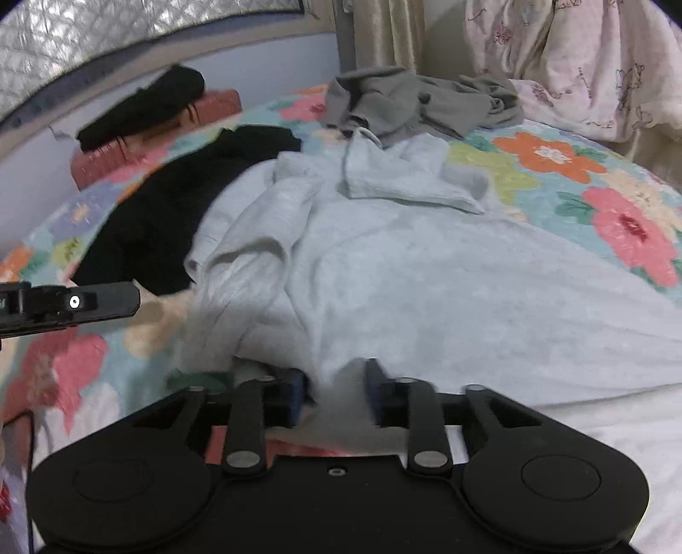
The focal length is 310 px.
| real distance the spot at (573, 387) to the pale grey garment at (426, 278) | 129 millimeters |
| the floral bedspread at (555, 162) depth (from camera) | 345 millimeters |
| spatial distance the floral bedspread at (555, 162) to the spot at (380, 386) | 446 millimeters |
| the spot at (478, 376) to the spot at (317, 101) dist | 639 millimeters |
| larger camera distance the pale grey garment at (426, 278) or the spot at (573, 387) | the pale grey garment at (426, 278) |
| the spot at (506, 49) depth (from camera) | 548 millimeters |
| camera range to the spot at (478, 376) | 163 millimeters |
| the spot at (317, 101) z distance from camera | 589 millimeters |
